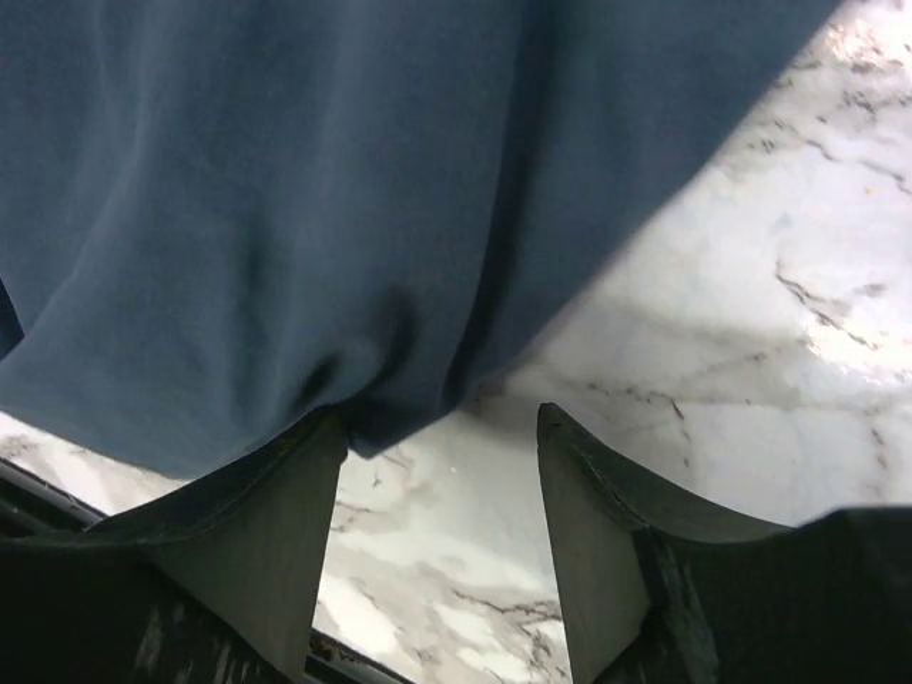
Which way, and how far, should the hand shift sideways to be centered on the fabric at pixel (280,207)? left by 3.1 cm
If we only count the gripper's forward direction, how far is the fabric at pixel (280,207) from the fingertips? ~1.5 cm
